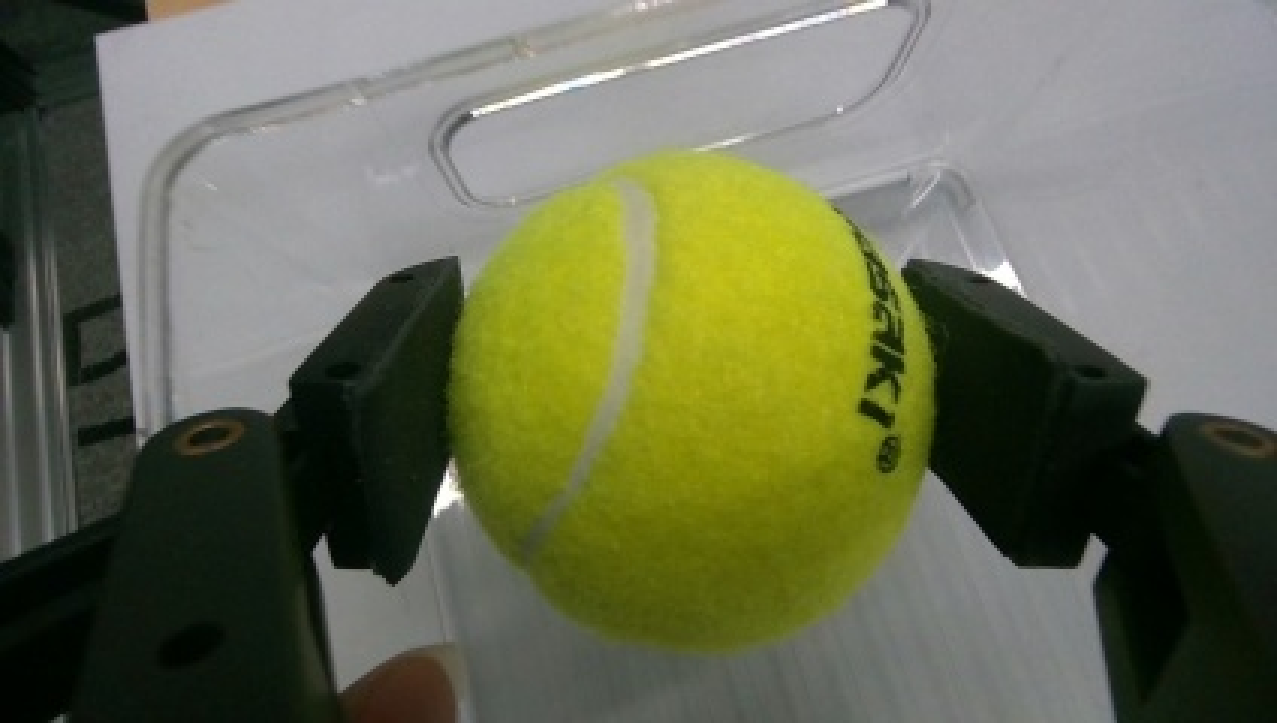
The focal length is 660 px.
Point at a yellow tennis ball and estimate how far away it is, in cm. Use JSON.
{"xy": [688, 396], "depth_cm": 5.9}
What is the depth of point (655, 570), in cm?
6.4
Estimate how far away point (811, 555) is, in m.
0.064
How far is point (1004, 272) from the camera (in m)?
0.156
